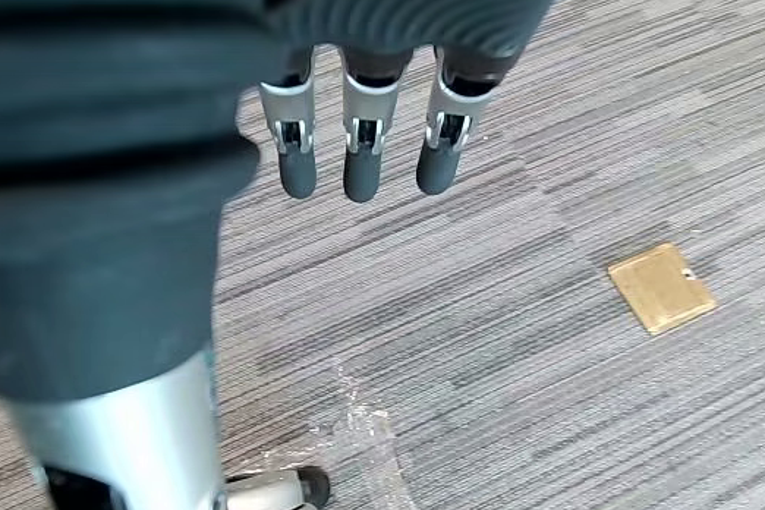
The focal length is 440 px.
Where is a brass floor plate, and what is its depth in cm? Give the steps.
Location: (663, 287)
Edges: (639, 255), (684, 321)
Apparent size = sqrt((684 - 639)^2 + (321 - 255)^2) = 80 px
True size: about 12.5 cm
Depth = focal length * true size / apparent size = 440 * 12.5 / 80 = 68.8 cm
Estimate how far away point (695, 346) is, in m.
0.689
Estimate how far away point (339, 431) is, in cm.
67.0
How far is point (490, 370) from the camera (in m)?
0.690
